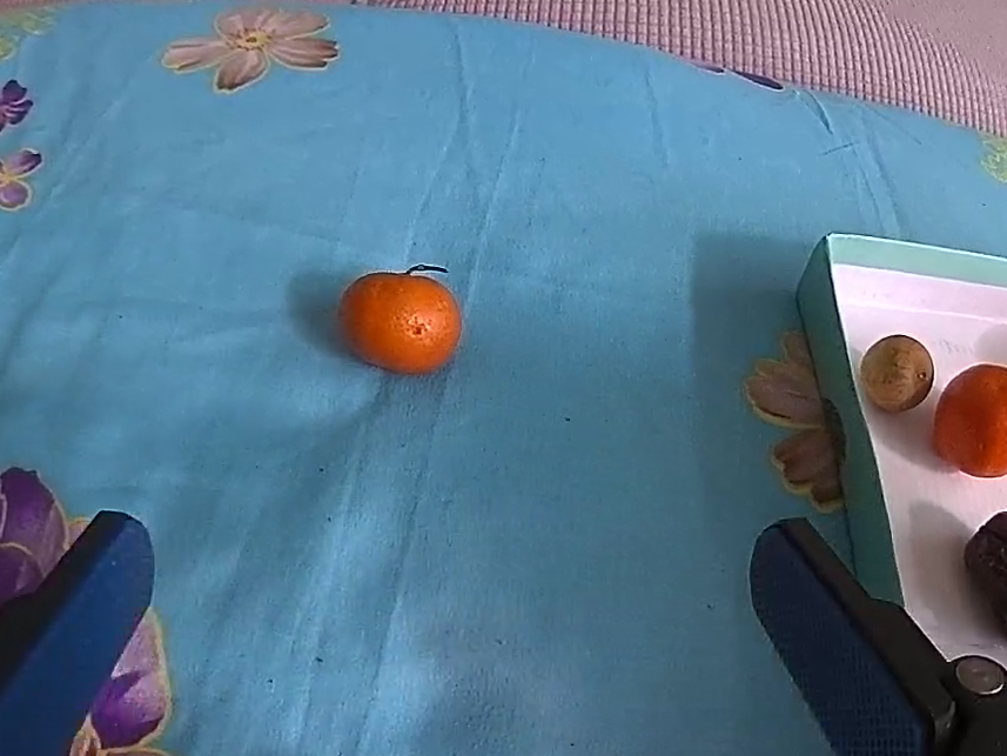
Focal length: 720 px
Operator: After a vertical flip of this frame, where would the flowered blue cloth at (200,208) appear: right or left? Return JSON.
Robot: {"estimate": "left"}
Operator: Should someone behind the camera, looking the same way, grab the flowered blue cloth at (200,208) with their left or right hand if they want to reach across their body? Return JSON.
Robot: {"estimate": "right"}
